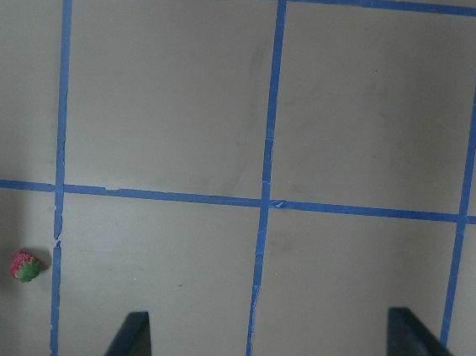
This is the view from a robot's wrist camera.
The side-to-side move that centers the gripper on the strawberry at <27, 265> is 256 millimetres to the left.
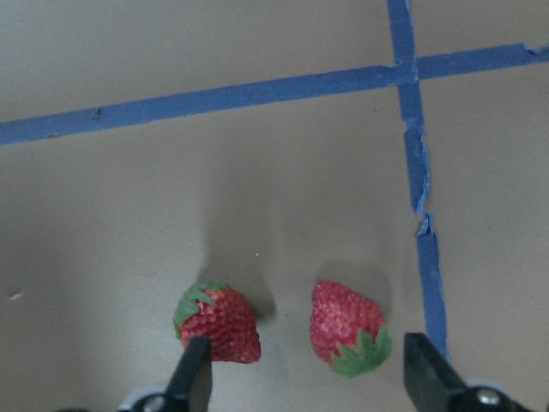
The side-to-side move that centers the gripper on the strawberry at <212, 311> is 37 millimetres to the left.
